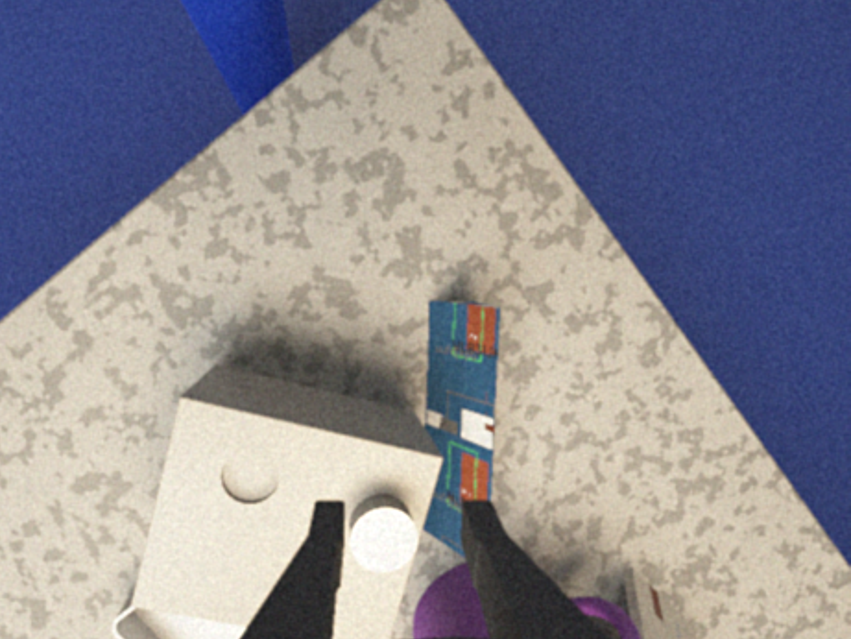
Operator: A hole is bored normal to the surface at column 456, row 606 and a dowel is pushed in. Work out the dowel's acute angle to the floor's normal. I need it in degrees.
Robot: 90 degrees
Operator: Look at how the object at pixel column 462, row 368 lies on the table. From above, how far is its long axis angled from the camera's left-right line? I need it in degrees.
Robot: 88 degrees
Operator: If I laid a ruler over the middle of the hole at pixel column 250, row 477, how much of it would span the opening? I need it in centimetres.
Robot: 2.6 cm
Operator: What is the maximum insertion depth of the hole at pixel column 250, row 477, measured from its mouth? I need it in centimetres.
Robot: 0.5 cm
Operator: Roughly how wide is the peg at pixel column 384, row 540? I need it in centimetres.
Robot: 2.9 cm
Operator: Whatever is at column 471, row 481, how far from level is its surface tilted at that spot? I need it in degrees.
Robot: 62 degrees
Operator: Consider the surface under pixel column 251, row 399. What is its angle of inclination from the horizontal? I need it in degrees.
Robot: 90 degrees
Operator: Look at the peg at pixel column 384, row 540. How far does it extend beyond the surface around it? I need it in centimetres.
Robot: 1.5 cm
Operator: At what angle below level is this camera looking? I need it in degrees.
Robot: 78 degrees
